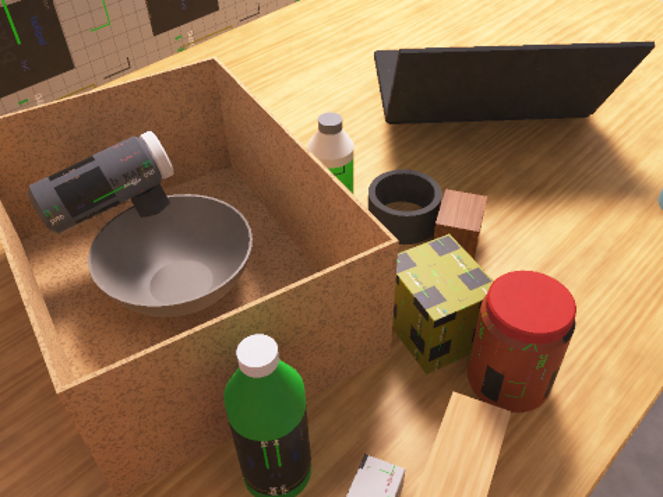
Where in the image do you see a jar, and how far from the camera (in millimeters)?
(99, 182), 708 millimeters

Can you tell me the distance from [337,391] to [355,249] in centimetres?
14.8

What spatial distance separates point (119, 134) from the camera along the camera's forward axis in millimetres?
817

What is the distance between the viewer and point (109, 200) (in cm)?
72.1

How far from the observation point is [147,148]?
72.9cm

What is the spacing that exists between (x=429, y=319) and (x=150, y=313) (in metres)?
0.291

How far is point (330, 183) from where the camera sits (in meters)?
0.652

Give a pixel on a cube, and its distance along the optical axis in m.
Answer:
(151,201), 0.749 m

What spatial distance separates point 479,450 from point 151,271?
435 mm

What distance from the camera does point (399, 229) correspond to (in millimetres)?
801

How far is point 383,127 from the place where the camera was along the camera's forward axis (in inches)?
39.65

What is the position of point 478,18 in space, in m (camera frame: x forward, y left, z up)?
(1.274, -0.289, 0.452)

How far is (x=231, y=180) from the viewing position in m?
0.914

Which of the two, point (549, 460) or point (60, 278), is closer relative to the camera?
point (549, 460)

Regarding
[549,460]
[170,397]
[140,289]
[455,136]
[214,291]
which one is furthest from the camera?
[455,136]

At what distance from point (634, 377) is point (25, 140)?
72.4cm

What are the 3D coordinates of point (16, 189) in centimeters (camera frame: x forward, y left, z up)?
(79.0, 37.7, 7.1)

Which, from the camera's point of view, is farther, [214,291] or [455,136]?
[455,136]

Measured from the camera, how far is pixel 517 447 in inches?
24.13
